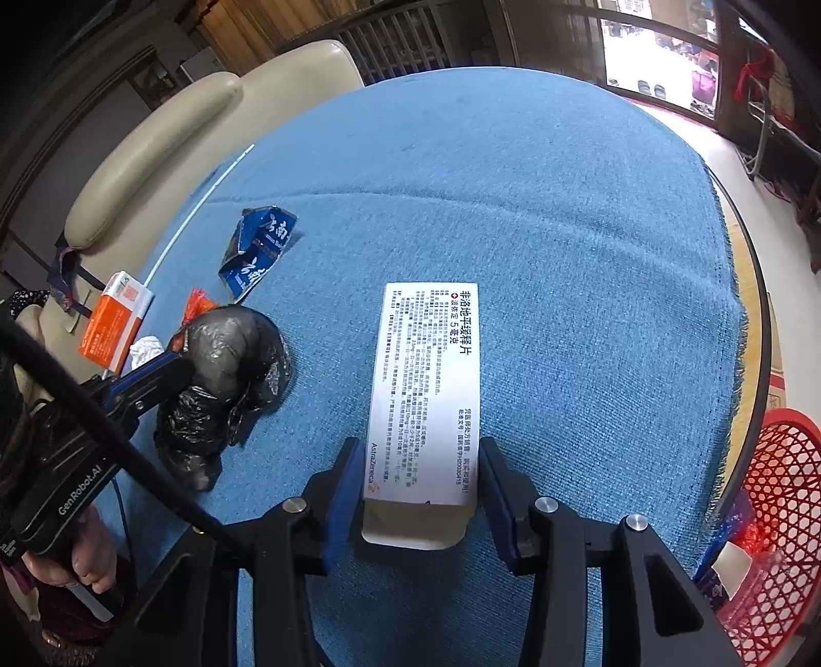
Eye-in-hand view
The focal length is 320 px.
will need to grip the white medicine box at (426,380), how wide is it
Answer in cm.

4.3

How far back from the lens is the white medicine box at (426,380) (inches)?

5.0

